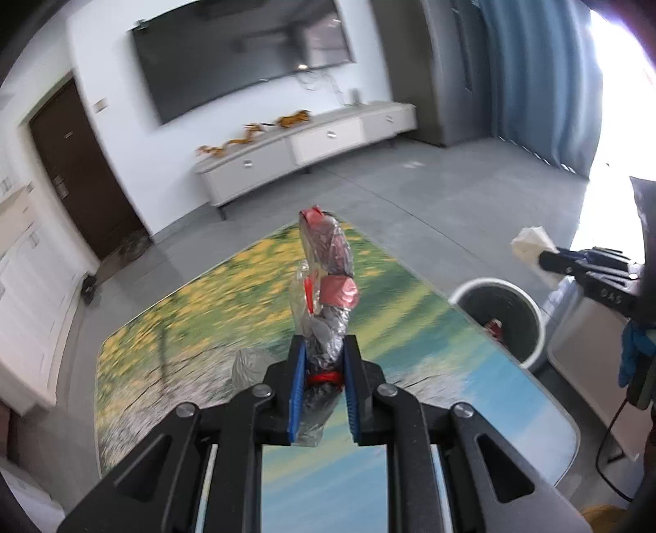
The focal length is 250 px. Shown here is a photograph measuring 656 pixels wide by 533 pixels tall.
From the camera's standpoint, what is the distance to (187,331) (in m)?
0.358

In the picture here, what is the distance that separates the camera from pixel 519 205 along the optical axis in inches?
43.52

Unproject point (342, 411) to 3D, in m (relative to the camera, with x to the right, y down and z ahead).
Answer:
(0.018, 0.137, 0.230)

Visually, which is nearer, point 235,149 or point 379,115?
point 235,149

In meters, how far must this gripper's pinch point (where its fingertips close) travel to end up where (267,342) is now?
0.202

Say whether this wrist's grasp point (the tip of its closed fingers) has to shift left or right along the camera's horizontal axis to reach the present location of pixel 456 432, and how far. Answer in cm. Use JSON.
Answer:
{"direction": "right", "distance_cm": 3.8}

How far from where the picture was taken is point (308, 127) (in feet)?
5.048

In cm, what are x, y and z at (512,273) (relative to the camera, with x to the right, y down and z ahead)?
(76.8, -1.2, 82.5)

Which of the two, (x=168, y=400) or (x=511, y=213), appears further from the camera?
(x=511, y=213)

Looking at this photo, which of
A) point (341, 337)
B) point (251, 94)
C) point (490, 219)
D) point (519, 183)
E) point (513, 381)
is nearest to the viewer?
point (341, 337)

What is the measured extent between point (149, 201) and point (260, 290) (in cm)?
180.9

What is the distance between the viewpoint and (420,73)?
1455mm

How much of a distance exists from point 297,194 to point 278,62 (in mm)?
1072

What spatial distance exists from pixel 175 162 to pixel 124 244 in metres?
0.934

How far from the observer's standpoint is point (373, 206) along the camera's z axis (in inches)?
52.86

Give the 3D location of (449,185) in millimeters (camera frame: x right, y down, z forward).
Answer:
(778, -573, 1369)

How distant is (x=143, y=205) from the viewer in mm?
1532

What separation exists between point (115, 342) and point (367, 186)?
1.528m

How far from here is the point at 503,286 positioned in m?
0.503

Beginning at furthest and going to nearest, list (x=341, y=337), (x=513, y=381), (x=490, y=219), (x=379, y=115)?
(x=379, y=115) > (x=490, y=219) > (x=513, y=381) > (x=341, y=337)

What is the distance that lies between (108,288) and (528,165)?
3.631 m

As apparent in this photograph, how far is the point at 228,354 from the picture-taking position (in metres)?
0.313

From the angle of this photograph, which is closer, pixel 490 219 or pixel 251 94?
pixel 490 219

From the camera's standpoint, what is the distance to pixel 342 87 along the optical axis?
5.566ft

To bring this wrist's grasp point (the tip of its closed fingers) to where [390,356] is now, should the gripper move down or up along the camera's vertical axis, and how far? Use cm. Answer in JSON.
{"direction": "down", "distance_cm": 5.3}

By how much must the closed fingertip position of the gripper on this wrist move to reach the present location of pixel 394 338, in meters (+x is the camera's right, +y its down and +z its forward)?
(0.079, 0.036, 0.144)

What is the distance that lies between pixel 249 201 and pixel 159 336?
156.8cm
